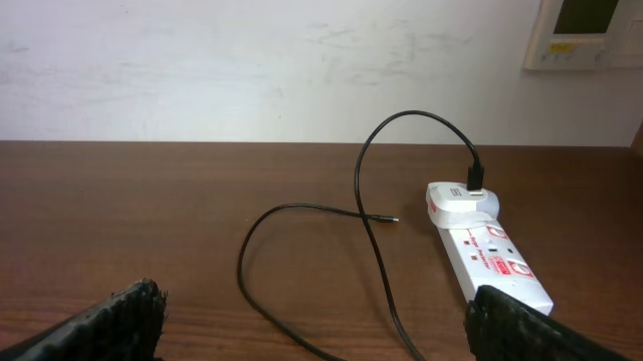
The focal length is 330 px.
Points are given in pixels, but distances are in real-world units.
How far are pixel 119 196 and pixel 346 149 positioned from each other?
0.374 metres

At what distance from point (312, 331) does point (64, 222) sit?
0.357 meters

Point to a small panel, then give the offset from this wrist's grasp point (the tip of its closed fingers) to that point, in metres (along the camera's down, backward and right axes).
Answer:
[583,30], offset (-0.269, -0.412, 0.415)

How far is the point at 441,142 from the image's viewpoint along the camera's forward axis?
61.9cm

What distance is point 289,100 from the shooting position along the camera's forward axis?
1.934 feet

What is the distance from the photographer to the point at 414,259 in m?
0.353

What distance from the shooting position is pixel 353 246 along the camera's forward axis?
1.221 ft

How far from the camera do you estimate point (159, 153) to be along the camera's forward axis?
23.36 inches

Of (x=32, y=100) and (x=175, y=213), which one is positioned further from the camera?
(x=32, y=100)

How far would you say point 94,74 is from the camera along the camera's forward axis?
1.894ft

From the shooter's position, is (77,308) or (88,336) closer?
(88,336)

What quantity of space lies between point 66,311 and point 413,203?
0.402 m

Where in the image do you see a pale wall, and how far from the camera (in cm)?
[201, 70], 56.8 cm

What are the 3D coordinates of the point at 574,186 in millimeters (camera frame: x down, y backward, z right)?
(10, -485, 384)

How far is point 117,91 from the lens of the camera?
592mm

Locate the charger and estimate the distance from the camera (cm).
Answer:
(359, 191), 44.2 cm

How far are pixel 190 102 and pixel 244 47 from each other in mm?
147

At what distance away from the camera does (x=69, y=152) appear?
0.600 meters

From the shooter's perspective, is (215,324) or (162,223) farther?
(162,223)

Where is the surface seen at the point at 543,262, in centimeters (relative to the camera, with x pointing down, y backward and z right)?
(8.9, -34.7, 24.1)
